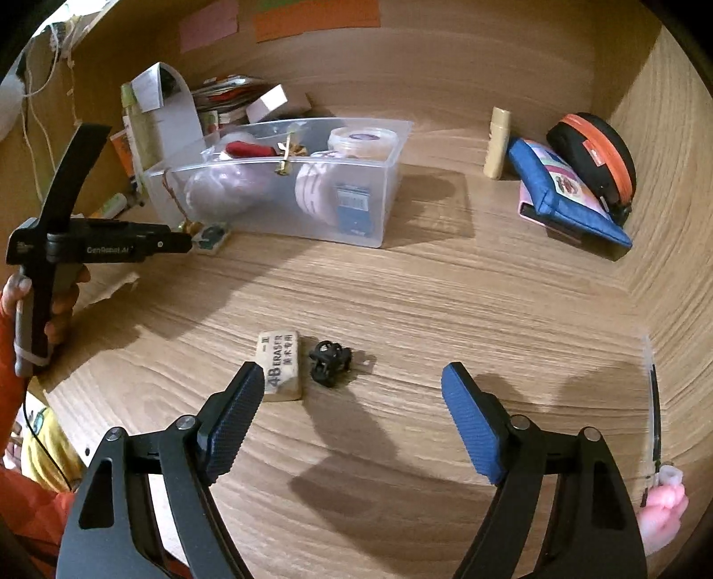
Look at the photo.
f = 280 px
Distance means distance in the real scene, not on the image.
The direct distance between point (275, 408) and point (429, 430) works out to 3.1in.
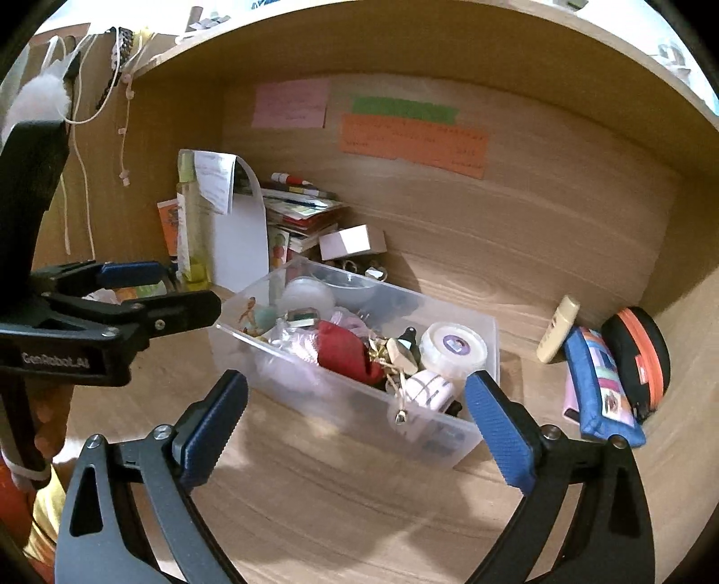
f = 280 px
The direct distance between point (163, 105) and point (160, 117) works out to 0.9in.
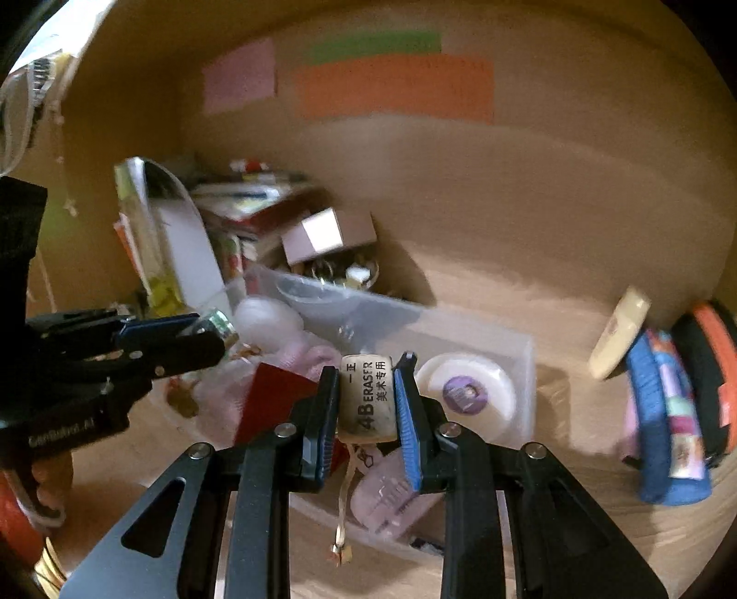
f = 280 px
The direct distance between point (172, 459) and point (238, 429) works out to 4.9in.
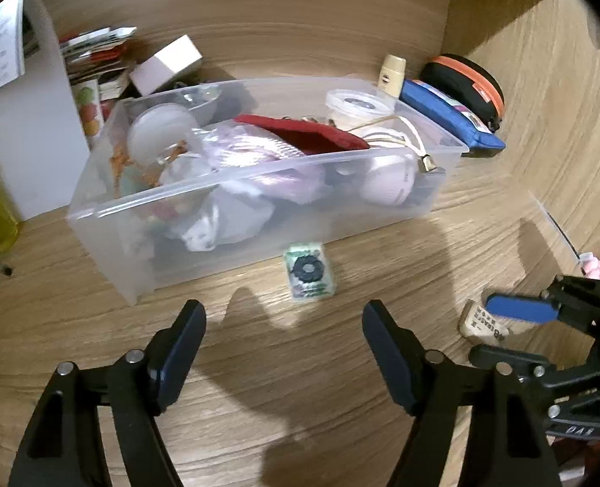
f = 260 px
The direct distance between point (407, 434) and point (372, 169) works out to 5.9in.
